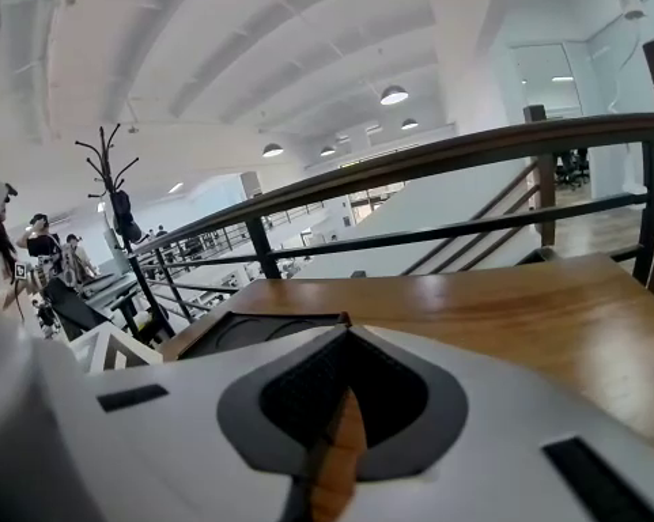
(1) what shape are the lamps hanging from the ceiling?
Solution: dome shaped
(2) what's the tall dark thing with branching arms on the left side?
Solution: it's a coat rack with something dark hanging on it.
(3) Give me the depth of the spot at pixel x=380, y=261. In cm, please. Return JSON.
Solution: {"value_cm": 238}
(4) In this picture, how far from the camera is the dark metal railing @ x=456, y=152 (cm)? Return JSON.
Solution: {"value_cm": 39}
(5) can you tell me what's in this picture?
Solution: it's a wide-angle view over a shiny wooden surface with a dark railing behind it, in a big white room with hanging lamps and a few people off to the left.
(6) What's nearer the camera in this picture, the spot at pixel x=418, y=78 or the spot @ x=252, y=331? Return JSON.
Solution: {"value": "spot @ x=252, y=331"}
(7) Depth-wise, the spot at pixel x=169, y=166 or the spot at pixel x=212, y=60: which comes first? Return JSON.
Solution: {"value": "spot at pixel x=212, y=60"}
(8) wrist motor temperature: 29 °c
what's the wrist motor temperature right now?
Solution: the wrist motor is at 29 °c.
